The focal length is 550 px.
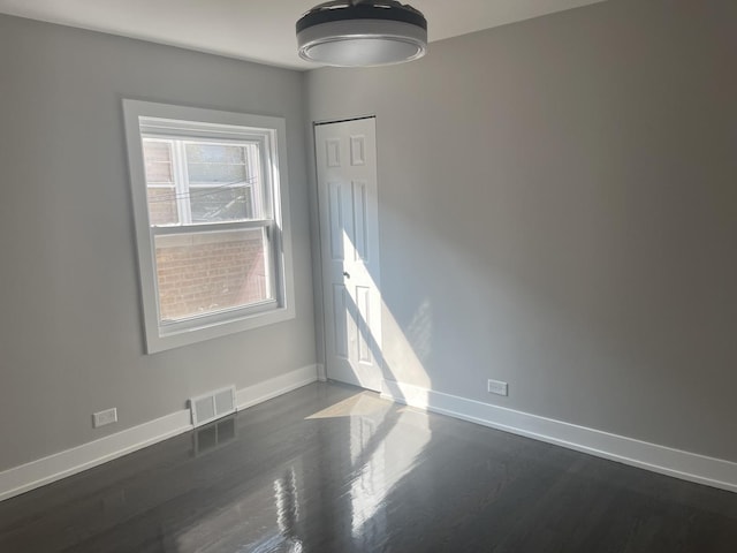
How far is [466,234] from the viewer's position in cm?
356

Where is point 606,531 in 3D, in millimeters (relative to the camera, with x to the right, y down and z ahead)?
(1068, 1146, 2477)

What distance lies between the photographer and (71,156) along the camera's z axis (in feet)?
10.1

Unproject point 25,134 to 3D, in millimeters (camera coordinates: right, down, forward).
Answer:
(-1801, -748, 2898)

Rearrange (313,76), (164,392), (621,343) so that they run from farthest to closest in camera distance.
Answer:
(313,76) > (164,392) > (621,343)

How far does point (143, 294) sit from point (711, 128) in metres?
3.24

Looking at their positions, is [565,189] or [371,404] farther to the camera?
[371,404]

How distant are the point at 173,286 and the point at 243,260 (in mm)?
611

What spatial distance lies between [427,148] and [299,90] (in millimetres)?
1301

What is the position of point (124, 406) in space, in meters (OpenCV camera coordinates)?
(-1.51, 0.80, 3.41)

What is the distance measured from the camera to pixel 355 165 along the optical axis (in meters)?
4.11

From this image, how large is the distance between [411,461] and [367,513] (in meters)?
0.58

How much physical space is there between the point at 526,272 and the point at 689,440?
1223mm

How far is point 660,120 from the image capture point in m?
2.76

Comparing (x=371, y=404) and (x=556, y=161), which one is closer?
(x=556, y=161)

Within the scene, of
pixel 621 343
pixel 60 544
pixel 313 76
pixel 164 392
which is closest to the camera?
pixel 60 544

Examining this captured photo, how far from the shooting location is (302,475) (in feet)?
10.1

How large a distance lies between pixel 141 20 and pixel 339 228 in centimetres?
198

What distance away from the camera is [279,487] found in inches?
116

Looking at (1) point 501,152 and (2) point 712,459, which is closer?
(2) point 712,459

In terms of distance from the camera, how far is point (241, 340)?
13.4 feet

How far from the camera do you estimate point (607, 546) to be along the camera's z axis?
2.37 metres

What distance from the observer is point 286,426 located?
12.3 feet
